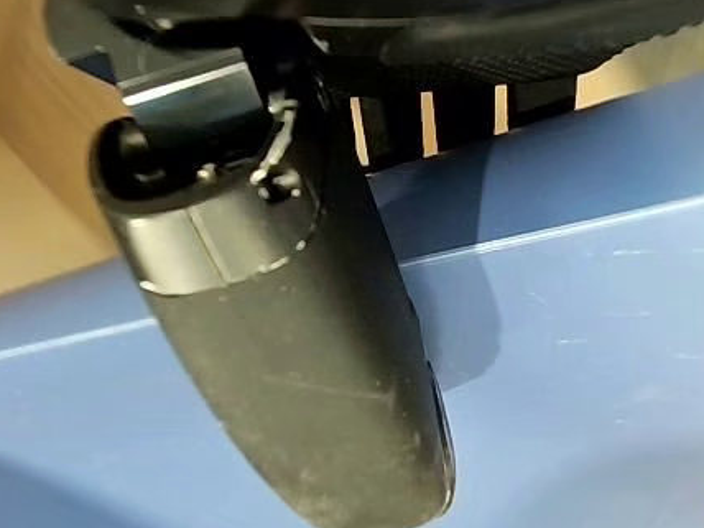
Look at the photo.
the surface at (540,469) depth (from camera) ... 14.0 cm
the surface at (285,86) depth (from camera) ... 6.1 cm
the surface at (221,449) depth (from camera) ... 12.5 cm
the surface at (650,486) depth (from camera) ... 15.4 cm
